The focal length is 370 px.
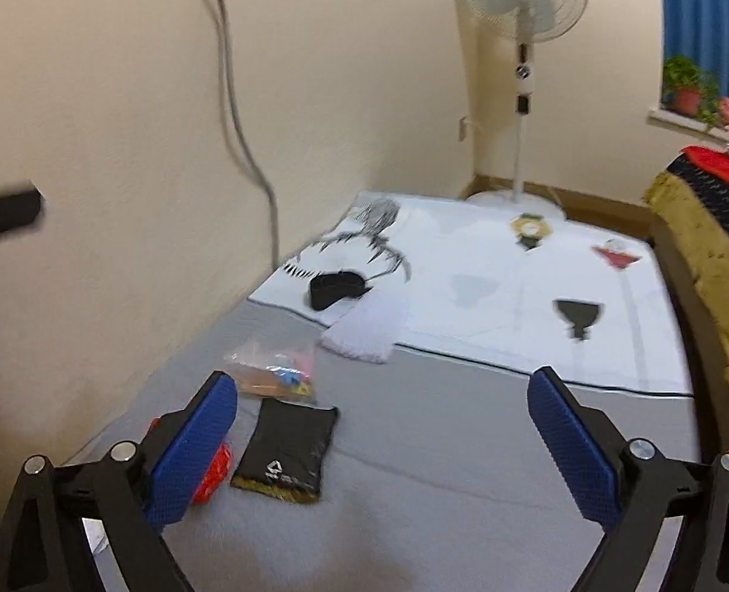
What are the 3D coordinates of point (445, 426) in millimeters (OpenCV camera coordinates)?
(60, 99, 259)

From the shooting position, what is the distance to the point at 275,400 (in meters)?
0.288

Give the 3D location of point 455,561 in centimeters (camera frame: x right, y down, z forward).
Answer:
(5.1, 16.0, 17.3)

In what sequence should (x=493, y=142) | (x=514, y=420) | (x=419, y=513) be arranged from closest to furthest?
1. (x=419, y=513)
2. (x=514, y=420)
3. (x=493, y=142)

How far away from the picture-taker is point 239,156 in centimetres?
35.3

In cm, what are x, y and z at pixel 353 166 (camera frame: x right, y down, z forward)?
(-1.9, -20.9, 57.0)

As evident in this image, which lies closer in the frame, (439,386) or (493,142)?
(439,386)

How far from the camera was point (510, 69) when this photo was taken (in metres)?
1.167

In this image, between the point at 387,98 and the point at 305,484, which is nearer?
the point at 305,484

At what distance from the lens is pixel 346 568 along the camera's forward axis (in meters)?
0.176

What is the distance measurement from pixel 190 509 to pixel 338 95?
52.8 cm

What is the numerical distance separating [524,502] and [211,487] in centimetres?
21.0

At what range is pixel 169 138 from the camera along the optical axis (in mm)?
269

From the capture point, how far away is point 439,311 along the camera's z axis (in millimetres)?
371

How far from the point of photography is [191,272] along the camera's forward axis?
33.4cm

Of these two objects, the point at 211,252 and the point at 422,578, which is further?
the point at 211,252

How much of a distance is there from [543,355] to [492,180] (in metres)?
1.342

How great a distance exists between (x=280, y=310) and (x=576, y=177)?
4.664 feet

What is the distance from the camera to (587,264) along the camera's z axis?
40.9cm

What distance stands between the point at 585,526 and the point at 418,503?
0.115 metres

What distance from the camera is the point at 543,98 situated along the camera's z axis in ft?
3.831

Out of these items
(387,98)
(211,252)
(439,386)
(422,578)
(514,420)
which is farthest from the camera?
(387,98)

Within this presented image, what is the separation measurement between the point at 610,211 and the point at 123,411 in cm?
168.2
